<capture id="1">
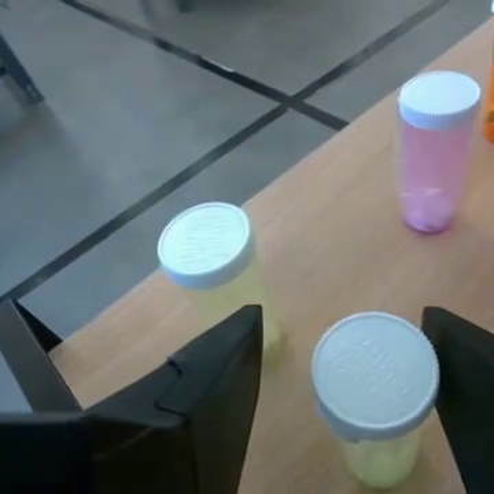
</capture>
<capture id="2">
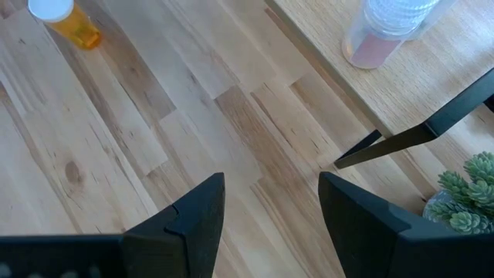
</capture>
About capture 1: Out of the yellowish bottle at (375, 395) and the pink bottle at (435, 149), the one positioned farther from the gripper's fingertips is the pink bottle.
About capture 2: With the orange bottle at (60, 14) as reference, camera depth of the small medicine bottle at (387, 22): closer.
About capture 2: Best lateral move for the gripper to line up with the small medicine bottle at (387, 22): right.
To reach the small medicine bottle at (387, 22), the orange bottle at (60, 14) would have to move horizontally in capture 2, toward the right.
